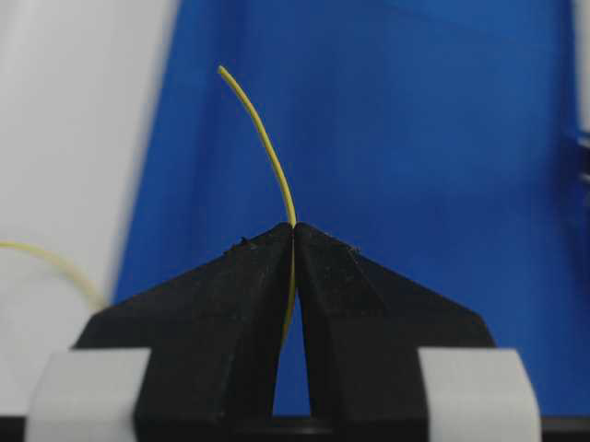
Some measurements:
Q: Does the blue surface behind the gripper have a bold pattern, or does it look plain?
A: plain blue
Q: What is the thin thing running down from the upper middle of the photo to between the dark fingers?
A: a yellow cable or cord
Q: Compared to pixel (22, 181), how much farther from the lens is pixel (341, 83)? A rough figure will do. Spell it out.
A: Seventy-nine millimetres.
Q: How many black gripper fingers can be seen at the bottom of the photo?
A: two
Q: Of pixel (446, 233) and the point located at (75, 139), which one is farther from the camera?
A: Pixel (446, 233).
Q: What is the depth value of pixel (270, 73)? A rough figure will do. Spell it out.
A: Three hundred sixty-eight millimetres.
